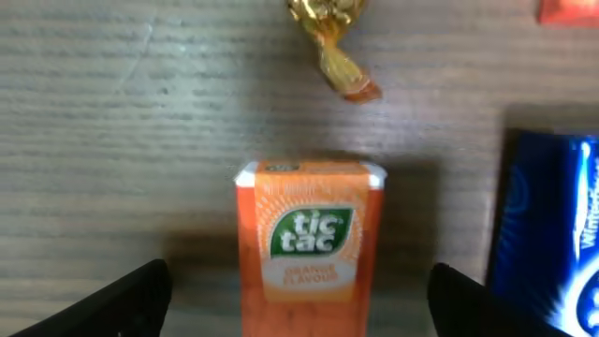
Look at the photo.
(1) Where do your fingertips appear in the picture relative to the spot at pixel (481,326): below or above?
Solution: Above
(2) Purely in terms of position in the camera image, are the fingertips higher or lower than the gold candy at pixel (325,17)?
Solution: Lower
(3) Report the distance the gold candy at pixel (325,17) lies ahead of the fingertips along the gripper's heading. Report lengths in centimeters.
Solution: Approx. 1.0 cm
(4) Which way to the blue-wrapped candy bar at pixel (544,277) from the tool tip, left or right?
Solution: Right
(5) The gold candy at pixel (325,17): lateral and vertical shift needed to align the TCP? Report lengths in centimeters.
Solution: 0.7 cm right, 7.5 cm up
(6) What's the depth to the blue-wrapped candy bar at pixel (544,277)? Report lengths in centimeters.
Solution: Approx. 8.2 cm
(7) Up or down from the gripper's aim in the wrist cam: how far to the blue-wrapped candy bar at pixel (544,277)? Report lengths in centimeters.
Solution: 1.2 cm up
